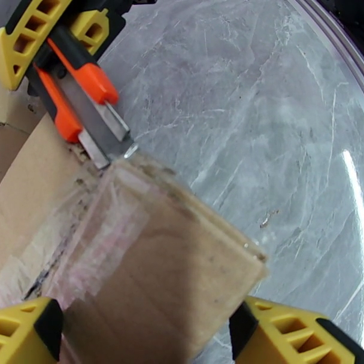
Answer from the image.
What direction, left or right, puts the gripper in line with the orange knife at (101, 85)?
That's left.
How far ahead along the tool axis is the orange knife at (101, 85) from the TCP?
Roughly 1.7 inches ahead of the tips.
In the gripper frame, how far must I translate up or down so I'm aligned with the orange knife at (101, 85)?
Move 3.0 inches up.
